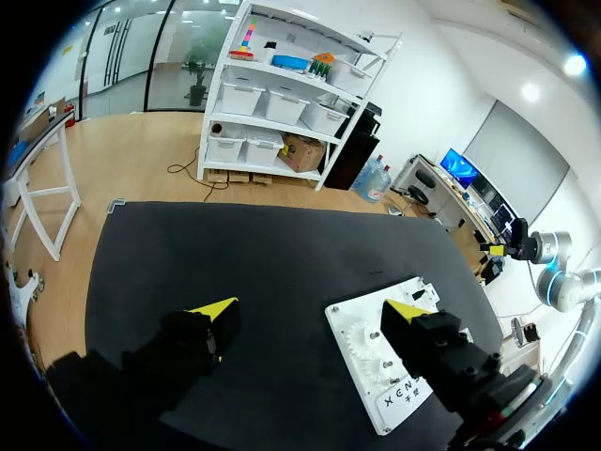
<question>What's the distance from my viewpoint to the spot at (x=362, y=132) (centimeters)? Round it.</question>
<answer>162 cm</answer>
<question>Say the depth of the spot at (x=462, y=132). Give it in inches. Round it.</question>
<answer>86 in</answer>
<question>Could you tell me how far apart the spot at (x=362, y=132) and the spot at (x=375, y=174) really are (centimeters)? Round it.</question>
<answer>51 cm</answer>
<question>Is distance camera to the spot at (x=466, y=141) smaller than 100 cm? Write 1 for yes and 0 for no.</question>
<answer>0</answer>
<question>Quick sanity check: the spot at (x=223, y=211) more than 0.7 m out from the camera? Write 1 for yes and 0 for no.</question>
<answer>0</answer>
